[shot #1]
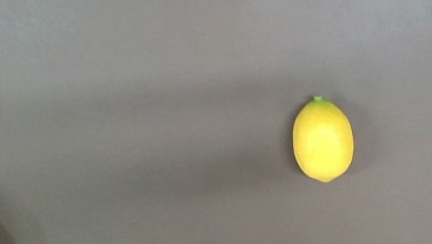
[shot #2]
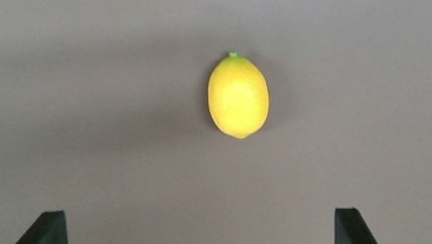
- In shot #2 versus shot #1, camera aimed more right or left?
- right
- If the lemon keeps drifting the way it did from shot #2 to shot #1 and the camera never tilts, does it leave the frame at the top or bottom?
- bottom
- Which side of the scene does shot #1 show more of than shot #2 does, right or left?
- left
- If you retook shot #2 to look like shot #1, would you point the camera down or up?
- up
